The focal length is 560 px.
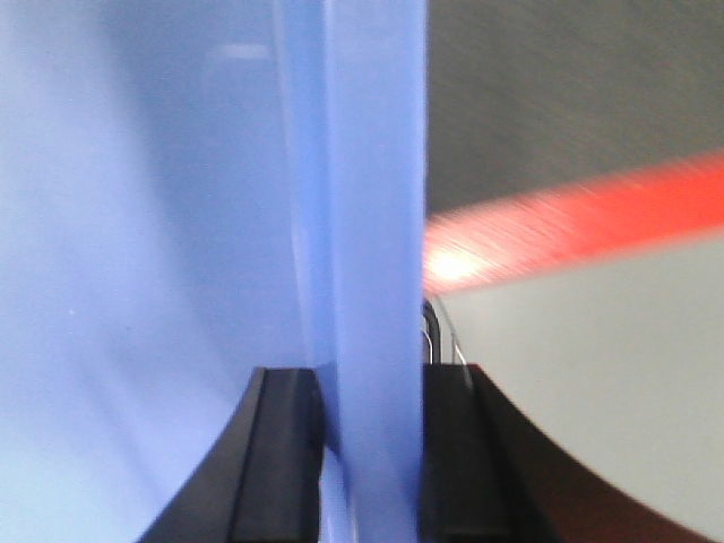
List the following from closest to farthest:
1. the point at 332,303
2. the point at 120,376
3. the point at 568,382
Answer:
the point at 332,303
the point at 120,376
the point at 568,382

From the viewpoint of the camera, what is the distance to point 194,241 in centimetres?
14.9

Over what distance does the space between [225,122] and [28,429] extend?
0.343ft

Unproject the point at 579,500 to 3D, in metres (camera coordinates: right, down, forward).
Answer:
(0.028, 0.031, 0.071)

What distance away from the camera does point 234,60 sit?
0.14 meters

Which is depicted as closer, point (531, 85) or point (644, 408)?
point (531, 85)

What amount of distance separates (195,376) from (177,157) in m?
0.06

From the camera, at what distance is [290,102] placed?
13.9 cm

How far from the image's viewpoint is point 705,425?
3.348 ft

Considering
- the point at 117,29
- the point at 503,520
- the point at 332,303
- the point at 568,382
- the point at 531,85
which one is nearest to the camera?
the point at 503,520

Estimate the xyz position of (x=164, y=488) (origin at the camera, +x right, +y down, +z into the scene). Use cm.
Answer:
(-5.9, 7.0, 16.8)

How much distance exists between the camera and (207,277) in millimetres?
152

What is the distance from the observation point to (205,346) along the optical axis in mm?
156

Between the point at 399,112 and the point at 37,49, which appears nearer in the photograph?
the point at 399,112

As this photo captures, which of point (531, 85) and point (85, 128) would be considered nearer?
point (85, 128)

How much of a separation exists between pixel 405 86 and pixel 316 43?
6.1 cm

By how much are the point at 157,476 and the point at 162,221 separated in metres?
0.08

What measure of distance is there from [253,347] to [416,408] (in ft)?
0.26

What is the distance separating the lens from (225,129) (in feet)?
0.47

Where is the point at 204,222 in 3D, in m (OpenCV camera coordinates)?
(-0.042, -0.008, 0.148)

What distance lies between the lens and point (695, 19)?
0.714 ft

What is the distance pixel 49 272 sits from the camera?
150mm
